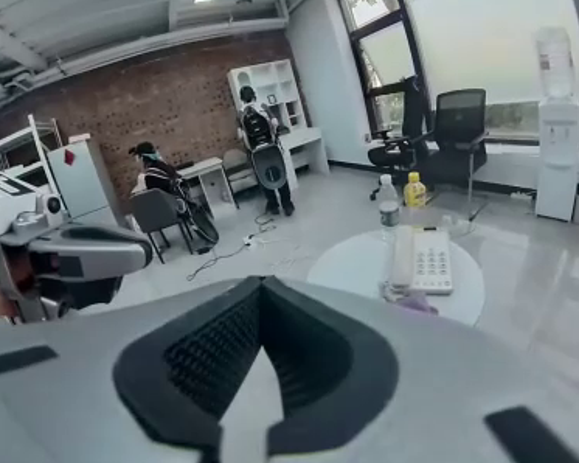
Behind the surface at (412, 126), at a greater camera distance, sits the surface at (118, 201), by 85 cm.
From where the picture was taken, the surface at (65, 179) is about 202 cm away.
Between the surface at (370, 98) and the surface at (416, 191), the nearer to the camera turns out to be the surface at (416, 191).
